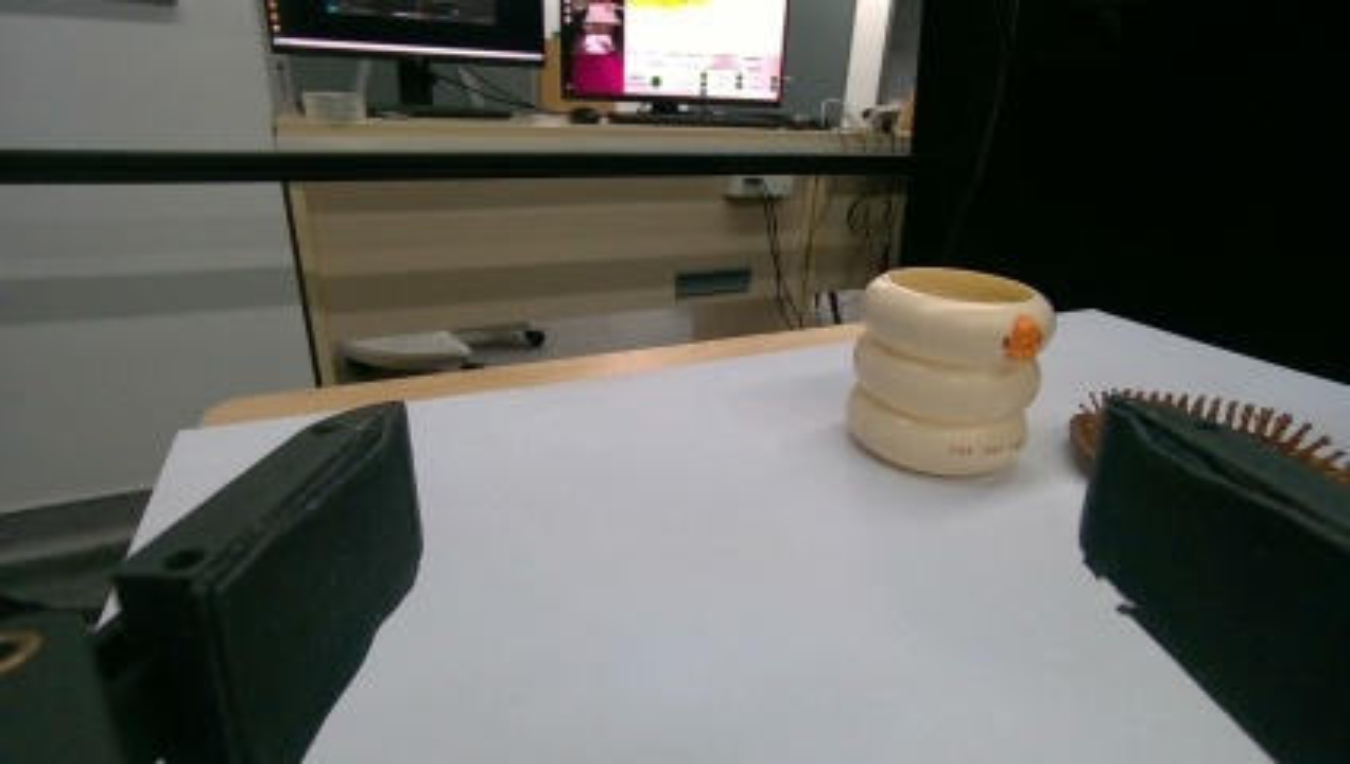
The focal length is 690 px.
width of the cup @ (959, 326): 3.8 inches
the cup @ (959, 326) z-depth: 13.5 inches
